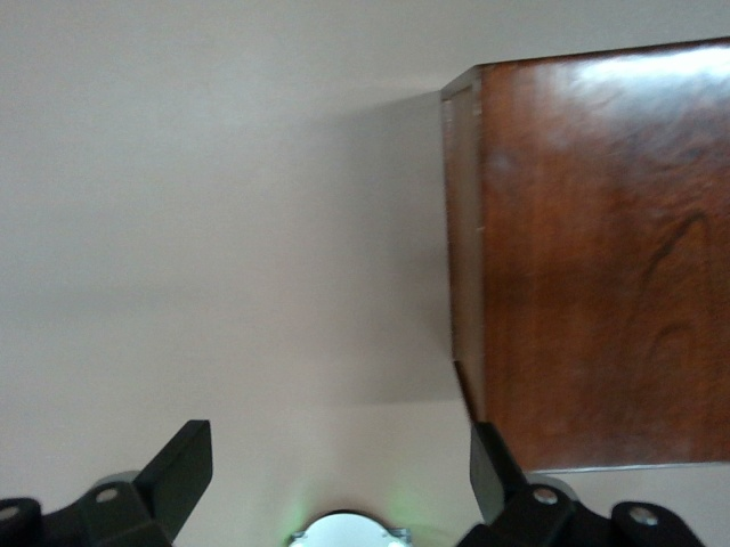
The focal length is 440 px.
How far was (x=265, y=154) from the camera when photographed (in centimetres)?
52.5

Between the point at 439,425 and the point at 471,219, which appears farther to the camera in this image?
the point at 439,425

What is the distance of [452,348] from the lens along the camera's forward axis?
1.944ft

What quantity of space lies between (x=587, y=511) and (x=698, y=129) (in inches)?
12.04

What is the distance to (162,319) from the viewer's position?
599 millimetres

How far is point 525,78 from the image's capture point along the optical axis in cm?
29.5

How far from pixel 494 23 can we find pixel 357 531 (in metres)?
0.716

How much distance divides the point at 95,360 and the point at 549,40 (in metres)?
0.709

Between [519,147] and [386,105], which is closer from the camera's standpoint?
[519,147]

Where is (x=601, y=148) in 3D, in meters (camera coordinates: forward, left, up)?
(0.308, -0.164, 0.091)

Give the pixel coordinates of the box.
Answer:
(593, 251)

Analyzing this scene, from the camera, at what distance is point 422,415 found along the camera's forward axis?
2.068ft

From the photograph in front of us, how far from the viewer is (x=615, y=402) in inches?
14.65

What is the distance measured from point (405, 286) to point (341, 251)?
9.3cm

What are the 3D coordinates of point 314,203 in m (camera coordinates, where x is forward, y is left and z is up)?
(0.541, 0.066, 0.092)

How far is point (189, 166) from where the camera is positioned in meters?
0.533

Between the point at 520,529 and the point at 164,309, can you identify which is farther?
the point at 164,309

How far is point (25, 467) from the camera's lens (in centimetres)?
68.9
